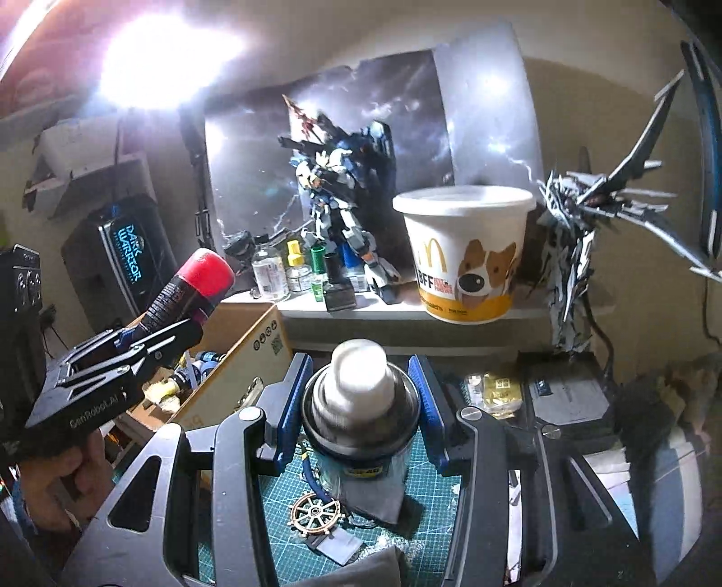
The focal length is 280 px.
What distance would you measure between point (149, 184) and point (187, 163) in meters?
0.16

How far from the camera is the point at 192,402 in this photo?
0.786ft

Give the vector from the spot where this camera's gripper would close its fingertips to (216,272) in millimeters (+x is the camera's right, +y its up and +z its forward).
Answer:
(-101, 49, 49)

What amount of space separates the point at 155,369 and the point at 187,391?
0.39 meters

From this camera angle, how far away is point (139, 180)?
53.3cm

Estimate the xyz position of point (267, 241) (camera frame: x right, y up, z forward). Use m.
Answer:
(-0.144, 0.078, 0.419)

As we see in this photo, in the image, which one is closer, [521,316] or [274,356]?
[521,316]

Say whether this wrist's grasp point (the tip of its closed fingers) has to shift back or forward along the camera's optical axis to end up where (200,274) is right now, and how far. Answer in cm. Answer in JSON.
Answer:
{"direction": "forward", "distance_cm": 4.1}

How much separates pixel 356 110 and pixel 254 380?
1.494 ft

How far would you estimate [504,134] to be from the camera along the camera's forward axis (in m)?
0.30

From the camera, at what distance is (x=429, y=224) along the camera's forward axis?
0.27 metres

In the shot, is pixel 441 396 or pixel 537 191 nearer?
pixel 441 396

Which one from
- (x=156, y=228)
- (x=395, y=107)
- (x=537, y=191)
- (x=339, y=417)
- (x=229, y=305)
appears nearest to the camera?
(x=339, y=417)

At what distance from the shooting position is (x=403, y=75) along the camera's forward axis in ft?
1.17

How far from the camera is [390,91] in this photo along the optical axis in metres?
0.38

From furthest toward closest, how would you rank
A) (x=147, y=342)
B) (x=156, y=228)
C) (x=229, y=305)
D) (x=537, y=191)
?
(x=156, y=228) → (x=229, y=305) → (x=537, y=191) → (x=147, y=342)

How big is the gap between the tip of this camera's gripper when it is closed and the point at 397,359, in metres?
0.36

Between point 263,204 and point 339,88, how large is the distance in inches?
10.02

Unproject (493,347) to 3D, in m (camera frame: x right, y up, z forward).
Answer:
(0.230, -0.097, 0.429)

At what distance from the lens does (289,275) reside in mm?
448

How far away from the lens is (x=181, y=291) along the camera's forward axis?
0.527 feet

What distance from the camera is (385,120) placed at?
0.40 meters

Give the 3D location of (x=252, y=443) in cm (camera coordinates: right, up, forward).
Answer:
(-3.2, -4.5, 7.0)

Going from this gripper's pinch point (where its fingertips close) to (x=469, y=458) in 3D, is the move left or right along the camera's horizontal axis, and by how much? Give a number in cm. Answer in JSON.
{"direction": "right", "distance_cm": 3.0}

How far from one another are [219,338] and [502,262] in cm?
49.9

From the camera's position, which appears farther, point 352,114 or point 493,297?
point 352,114

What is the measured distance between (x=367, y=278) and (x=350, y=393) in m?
0.33
